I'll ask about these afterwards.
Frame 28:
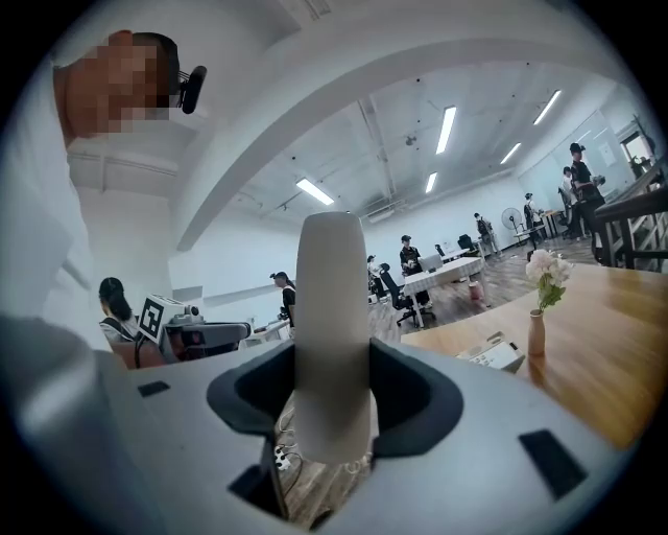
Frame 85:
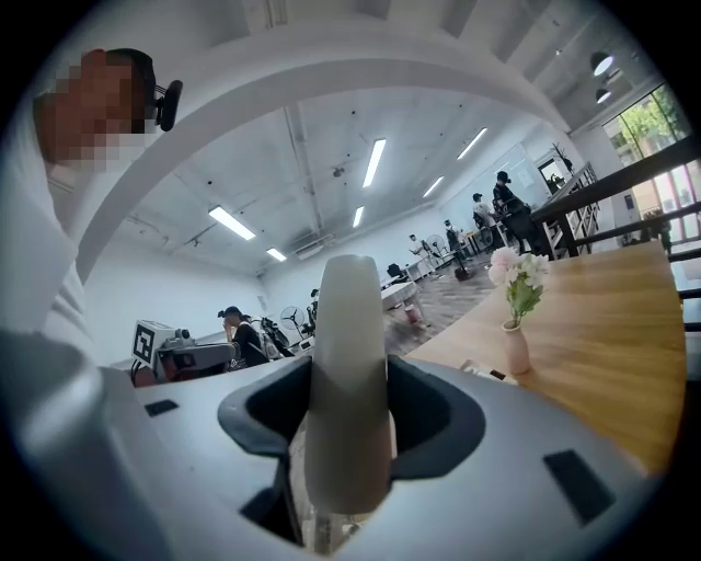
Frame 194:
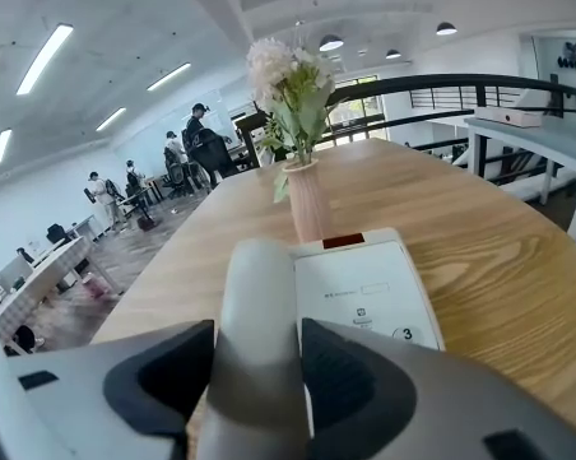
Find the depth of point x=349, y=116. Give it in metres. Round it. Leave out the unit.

6.6

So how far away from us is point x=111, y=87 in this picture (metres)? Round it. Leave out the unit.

2.8

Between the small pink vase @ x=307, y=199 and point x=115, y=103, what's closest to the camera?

small pink vase @ x=307, y=199

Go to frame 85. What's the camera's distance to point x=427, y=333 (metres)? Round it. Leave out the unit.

2.2

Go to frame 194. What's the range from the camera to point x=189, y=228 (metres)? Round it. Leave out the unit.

0.5

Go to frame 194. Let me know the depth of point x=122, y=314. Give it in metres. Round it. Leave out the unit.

0.3

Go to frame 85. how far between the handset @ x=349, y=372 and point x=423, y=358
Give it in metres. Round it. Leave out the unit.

0.6

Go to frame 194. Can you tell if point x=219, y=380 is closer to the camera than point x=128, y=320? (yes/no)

Yes

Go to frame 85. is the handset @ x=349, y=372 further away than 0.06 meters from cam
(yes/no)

Yes

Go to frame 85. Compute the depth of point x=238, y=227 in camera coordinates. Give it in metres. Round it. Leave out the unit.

2.4

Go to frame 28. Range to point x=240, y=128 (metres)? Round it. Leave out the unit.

0.9

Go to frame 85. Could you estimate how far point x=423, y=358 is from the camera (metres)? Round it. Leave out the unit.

0.6

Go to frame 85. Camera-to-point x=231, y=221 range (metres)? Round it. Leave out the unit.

2.2

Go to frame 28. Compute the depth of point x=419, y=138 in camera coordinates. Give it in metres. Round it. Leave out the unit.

2.8

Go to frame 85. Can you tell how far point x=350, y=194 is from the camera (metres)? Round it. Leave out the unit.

4.5

